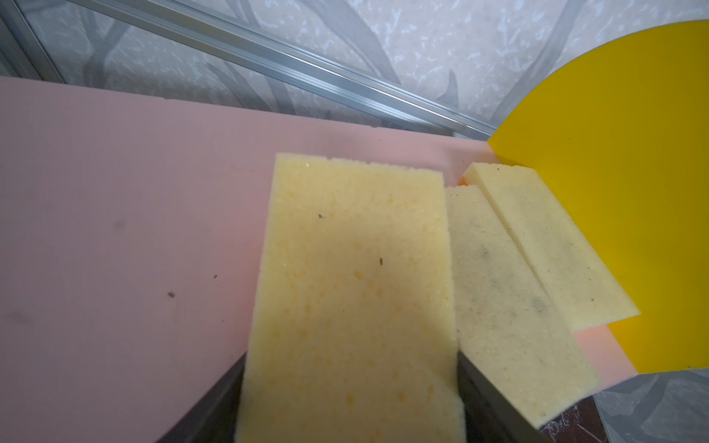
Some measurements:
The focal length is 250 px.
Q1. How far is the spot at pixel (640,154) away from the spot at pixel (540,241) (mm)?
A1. 77

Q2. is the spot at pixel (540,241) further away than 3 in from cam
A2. yes

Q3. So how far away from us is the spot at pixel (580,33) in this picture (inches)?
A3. 9.9

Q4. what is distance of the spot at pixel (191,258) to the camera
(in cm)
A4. 11.5

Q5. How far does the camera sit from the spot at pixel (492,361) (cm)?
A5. 10.9

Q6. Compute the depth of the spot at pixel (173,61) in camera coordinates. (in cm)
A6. 31.5

